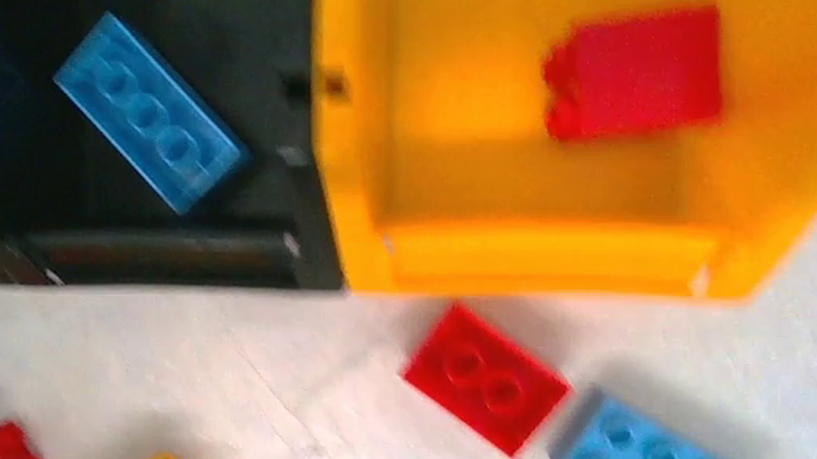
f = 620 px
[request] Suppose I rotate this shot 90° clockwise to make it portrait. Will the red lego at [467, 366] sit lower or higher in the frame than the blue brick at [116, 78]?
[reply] lower
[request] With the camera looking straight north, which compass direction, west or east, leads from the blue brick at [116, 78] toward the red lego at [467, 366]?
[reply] east
